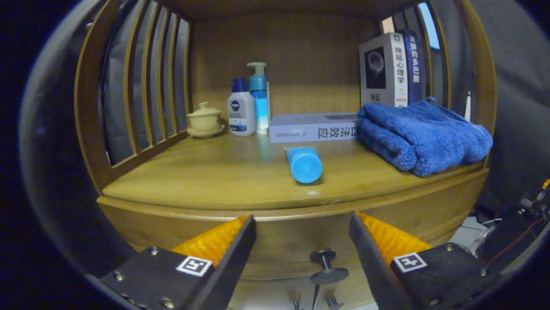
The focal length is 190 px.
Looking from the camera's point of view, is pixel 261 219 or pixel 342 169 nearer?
pixel 261 219

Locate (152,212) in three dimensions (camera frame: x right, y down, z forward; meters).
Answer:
(-0.124, 0.065, 0.153)

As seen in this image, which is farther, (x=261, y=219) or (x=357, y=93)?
(x=357, y=93)

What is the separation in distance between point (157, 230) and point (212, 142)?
23.7cm

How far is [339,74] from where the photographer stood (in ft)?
1.437

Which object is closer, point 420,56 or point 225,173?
point 225,173

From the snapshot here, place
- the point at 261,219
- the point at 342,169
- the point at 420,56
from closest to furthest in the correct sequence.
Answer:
the point at 261,219 → the point at 342,169 → the point at 420,56

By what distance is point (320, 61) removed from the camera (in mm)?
426

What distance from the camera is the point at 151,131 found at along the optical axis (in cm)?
28.2

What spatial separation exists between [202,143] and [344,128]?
0.270m

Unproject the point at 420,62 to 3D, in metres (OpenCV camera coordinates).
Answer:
(0.279, -0.210, 0.252)

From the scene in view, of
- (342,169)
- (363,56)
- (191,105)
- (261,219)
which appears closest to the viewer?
(261,219)

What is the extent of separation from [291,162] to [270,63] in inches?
14.42

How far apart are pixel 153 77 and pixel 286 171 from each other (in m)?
0.310

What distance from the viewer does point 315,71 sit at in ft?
1.431

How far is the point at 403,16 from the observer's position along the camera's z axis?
24.1 centimetres

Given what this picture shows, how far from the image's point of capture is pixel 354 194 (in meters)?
0.159

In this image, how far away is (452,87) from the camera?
204mm

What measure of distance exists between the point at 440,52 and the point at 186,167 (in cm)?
47.6

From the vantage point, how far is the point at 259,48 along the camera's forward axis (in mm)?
412

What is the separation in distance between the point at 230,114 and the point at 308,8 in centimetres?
37.3

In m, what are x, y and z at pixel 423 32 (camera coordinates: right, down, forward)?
(0.280, -0.279, 0.208)

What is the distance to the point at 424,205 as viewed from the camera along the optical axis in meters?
0.153
